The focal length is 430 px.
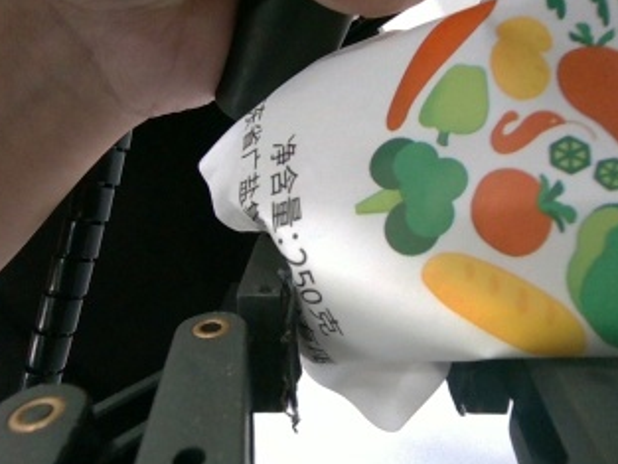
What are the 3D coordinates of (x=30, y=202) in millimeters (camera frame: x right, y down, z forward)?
(-49, -5, 78)

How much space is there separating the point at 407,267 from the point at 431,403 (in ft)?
0.611

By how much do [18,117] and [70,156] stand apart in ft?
0.036

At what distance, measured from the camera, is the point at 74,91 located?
0.214ft

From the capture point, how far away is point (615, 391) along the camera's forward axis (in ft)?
0.177

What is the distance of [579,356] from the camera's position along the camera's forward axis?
5.9 cm

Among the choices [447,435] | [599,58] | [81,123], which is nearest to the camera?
[599,58]

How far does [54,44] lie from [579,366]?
8.5cm

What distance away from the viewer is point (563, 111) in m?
0.051

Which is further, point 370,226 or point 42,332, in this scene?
point 42,332

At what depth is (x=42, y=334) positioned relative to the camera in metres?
0.099

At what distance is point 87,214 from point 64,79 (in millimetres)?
37

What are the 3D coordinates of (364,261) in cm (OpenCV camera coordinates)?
(0.8, 0.4, 6.3)

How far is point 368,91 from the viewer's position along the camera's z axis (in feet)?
0.200

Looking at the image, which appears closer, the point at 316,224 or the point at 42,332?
the point at 316,224

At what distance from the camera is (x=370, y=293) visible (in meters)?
0.064

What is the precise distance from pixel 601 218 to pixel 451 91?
24mm

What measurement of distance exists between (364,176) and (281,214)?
16mm

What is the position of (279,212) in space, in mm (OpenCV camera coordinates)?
(-5, -3, 71)

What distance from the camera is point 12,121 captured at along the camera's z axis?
0.064 meters

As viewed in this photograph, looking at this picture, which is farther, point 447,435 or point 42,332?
point 447,435

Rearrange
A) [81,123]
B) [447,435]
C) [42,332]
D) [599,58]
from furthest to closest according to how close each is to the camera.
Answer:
[447,435]
[42,332]
[81,123]
[599,58]

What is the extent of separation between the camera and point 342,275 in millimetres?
65
